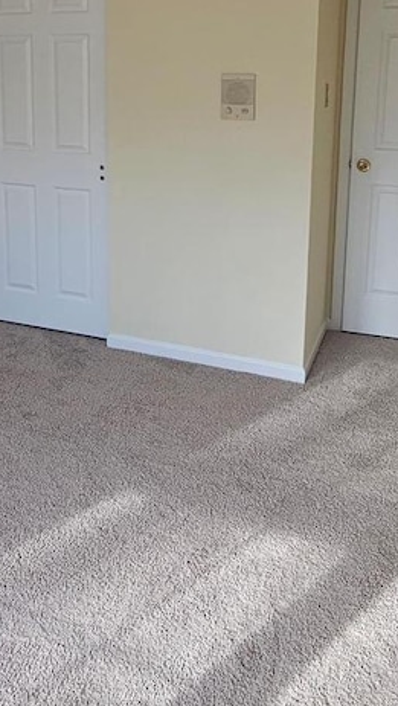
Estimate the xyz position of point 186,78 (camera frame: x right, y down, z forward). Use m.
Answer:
(-0.04, -1.26, 3.09)

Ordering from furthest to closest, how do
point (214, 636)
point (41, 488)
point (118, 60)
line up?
1. point (118, 60)
2. point (41, 488)
3. point (214, 636)

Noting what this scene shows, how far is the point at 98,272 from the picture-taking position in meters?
3.70

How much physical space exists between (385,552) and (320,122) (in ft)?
5.77

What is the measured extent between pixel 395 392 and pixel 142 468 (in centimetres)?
128

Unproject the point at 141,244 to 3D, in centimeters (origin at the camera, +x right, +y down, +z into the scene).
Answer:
(-29, -55, 350)

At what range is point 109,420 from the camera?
310cm

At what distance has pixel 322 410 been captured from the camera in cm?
326

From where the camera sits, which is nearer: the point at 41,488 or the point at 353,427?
the point at 41,488

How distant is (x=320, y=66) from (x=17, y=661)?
2446mm

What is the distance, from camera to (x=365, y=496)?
2.74 meters

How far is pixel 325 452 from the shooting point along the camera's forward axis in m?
2.97

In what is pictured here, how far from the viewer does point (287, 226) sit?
3.22 m

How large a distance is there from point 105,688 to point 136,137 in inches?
88.4

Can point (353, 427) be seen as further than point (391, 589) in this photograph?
Yes

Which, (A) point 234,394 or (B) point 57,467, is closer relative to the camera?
(B) point 57,467

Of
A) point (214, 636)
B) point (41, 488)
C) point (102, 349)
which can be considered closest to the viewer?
point (214, 636)

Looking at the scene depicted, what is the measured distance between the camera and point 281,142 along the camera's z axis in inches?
121

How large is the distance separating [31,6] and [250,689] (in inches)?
116

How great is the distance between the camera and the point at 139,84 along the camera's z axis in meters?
3.18

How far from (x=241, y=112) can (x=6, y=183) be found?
1393 millimetres

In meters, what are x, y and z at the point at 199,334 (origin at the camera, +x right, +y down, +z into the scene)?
(-0.01, -0.12, 3.58)

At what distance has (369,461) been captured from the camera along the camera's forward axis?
2938 millimetres
